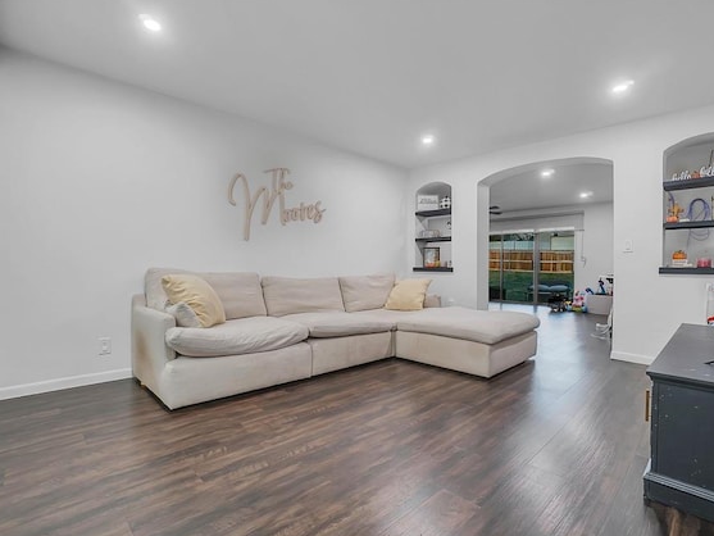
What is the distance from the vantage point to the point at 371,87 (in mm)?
3143

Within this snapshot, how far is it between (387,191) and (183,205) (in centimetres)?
303

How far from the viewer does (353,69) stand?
2.85m

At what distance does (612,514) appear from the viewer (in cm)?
142

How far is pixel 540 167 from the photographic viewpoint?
4653 millimetres

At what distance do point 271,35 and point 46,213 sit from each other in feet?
6.99

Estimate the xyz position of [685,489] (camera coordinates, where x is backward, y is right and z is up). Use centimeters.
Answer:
(-144, 131, -88)

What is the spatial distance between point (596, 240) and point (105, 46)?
938 centimetres

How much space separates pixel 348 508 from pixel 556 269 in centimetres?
915

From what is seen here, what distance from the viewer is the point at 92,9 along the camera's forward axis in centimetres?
221

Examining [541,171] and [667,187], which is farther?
[541,171]

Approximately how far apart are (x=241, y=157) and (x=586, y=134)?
12.6 ft

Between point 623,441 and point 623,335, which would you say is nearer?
point 623,441

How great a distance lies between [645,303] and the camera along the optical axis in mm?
3672

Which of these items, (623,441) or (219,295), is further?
(219,295)

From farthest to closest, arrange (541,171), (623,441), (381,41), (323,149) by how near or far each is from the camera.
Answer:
(541,171) > (323,149) > (381,41) > (623,441)

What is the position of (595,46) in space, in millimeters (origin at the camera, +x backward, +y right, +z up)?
(-2471, 1636, 1517)

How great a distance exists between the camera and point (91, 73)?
9.64 feet

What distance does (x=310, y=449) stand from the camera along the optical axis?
1.94 metres

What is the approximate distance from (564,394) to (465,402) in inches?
32.3

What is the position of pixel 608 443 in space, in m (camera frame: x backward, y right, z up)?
(-2.02, 1.41, -0.98)

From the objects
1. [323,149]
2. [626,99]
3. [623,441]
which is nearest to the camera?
[623,441]

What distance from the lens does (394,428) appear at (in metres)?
2.19
